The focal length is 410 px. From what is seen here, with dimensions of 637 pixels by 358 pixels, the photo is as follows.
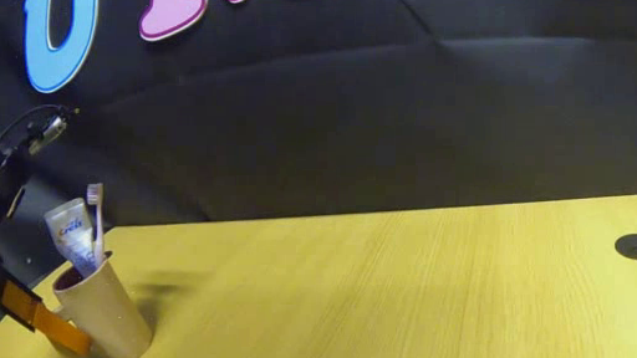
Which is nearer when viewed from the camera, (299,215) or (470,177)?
(470,177)

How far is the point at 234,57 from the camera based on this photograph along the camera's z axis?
1.543 feet

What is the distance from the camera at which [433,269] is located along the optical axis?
13.88 inches

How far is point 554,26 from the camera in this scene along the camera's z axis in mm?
317

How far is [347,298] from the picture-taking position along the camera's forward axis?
344mm

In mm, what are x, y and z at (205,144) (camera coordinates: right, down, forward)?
(-166, -55, 559)

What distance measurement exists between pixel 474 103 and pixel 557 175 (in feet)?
0.456

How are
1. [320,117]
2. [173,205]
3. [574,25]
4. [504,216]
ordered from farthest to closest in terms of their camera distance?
[173,205]
[320,117]
[504,216]
[574,25]

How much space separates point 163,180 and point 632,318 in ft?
2.150

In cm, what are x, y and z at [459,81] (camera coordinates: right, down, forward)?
(14.0, -11.8, 38.7)

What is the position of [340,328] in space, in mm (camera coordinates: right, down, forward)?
(10, 134, 304)

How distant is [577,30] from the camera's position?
0.308m

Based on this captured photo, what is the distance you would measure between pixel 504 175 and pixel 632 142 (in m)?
0.158

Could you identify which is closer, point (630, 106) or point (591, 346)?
point (591, 346)

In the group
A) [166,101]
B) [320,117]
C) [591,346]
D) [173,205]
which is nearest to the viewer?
[591,346]

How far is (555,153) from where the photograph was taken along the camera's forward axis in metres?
0.381

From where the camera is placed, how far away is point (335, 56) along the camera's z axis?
0.425 meters

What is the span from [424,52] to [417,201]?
0.687ft

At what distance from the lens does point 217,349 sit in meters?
0.317

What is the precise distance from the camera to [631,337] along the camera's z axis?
0.597ft

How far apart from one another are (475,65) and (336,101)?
16.2 centimetres

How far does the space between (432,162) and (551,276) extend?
213mm

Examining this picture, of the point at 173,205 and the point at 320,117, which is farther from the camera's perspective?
the point at 173,205
